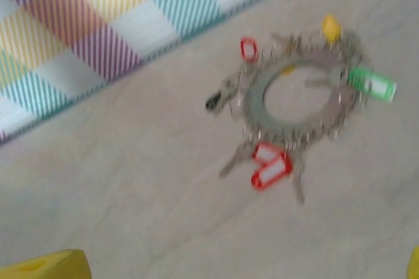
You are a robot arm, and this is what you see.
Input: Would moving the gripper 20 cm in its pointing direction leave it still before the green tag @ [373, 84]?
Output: yes
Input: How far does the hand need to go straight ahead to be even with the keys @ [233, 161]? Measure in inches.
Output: Counting only the direction the gripper points, the keys @ [233, 161] is ahead of the jaw tips by 10.1 in.
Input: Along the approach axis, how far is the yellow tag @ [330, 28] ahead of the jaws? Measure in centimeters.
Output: In the pointing direction, the distance still to close between the jaws and the yellow tag @ [330, 28] is 34.0 cm.
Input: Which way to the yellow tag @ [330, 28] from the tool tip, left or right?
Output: To reach the yellow tag @ [330, 28], the hand has to go right.
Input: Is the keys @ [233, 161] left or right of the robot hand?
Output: Compared with the jaws, the keys @ [233, 161] is off to the left.
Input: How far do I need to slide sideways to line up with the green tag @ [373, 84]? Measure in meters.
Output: The sideways correction needed to align the end effector with the green tag @ [373, 84] is 0.133 m to the right.
